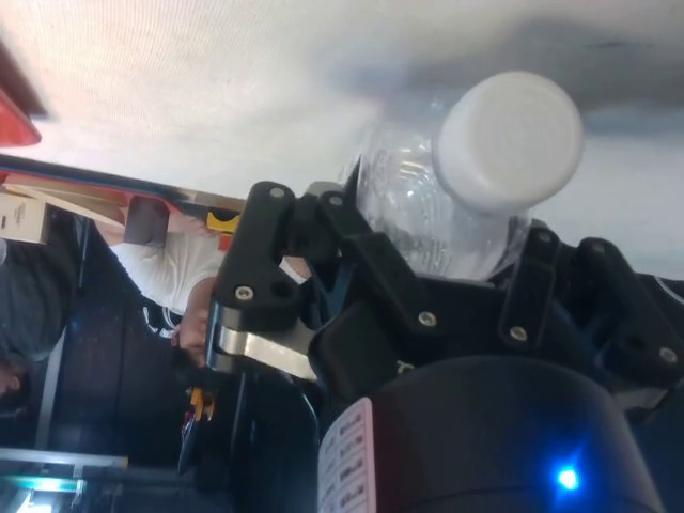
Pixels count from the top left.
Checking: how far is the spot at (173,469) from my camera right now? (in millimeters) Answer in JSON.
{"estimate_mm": 4780}
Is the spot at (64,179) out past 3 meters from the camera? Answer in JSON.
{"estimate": false}
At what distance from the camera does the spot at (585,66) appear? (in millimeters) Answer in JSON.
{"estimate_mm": 189}
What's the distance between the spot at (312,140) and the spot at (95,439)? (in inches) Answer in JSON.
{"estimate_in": 188.5}
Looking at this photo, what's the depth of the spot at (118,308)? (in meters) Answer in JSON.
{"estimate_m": 4.582}
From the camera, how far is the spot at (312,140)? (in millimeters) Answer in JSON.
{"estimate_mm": 340}
